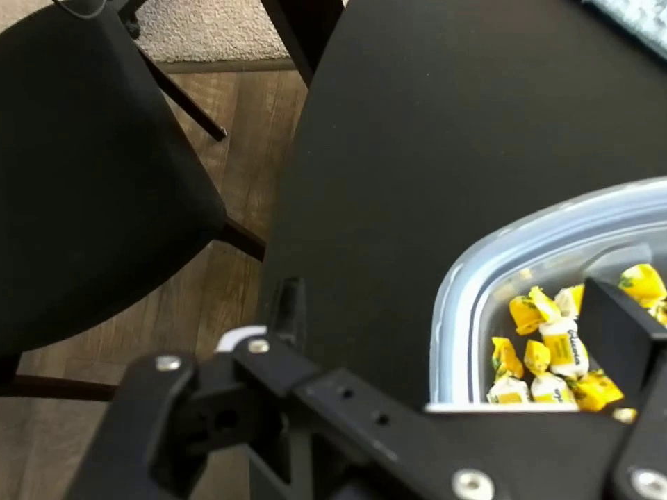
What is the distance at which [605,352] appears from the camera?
0.464ft

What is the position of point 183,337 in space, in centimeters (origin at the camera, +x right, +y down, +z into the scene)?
(-32.0, 18.6, 109.9)

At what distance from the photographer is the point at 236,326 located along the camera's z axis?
107.7 centimetres

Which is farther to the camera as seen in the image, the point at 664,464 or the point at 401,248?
the point at 401,248

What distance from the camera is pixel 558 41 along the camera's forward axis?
10.19 inches

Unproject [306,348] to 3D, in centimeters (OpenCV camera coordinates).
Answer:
(-1.4, 4.9, 25.5)

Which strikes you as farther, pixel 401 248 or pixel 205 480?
pixel 205 480

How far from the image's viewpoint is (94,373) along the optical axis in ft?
3.685

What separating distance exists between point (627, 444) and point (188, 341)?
3.576ft

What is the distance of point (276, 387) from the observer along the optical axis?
0.328 ft

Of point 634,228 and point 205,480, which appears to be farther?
point 205,480

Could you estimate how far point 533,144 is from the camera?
0.819 feet

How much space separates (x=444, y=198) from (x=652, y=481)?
0.646 feet

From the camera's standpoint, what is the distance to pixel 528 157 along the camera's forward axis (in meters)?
0.249

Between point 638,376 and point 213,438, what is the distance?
0.105m

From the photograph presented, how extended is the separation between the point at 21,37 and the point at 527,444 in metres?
0.879

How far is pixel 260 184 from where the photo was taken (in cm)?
119.2
